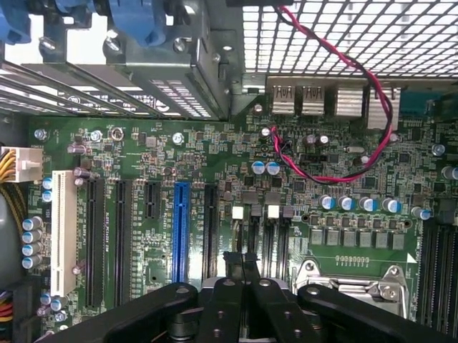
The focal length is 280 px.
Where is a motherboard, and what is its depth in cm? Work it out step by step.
Pixel: (174, 194)
Edges: (40, 217), (436, 204)
Size in the image = √((436 - 40)² + (217 - 204)²) = 396 px
True size ≈ 27.3 cm
Distance from the camera = focal length × true size / size in the image = 280 × 27.3 / 396 = 19.3 cm
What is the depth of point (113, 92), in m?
0.127
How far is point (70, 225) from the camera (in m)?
0.194
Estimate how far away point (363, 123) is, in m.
0.161
